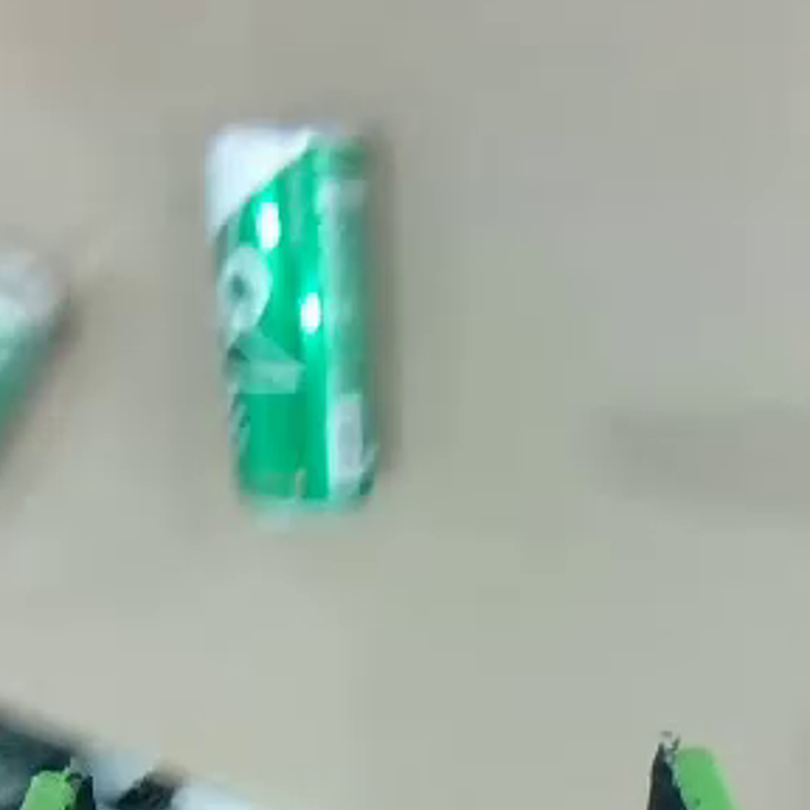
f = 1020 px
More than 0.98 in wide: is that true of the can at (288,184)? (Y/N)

Y

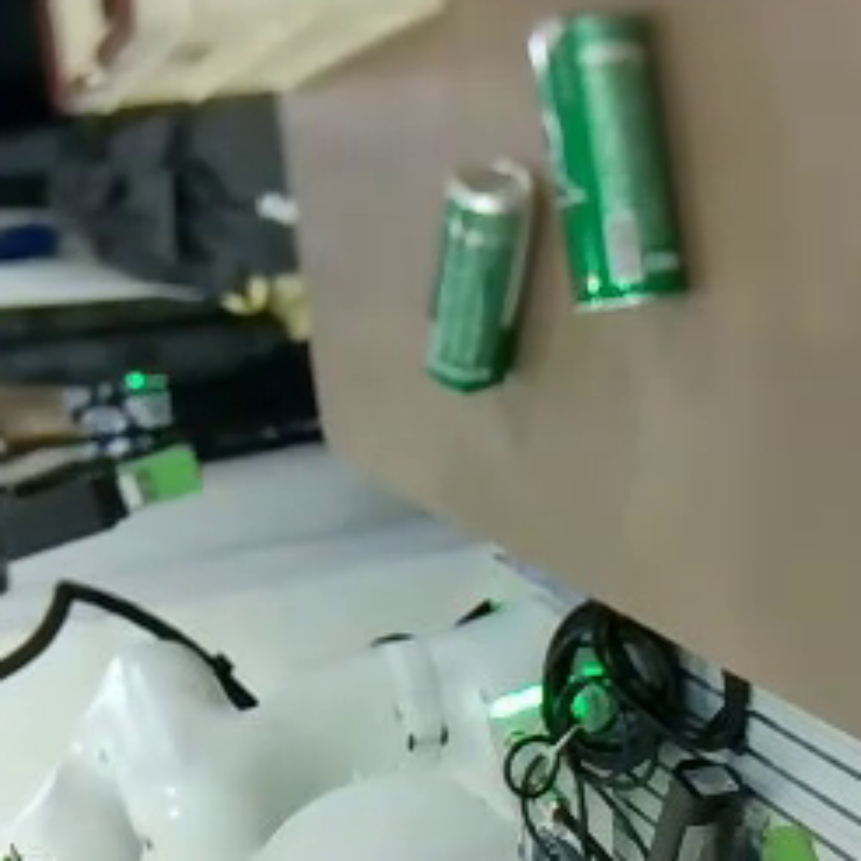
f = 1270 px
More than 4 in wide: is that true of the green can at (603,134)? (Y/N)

N

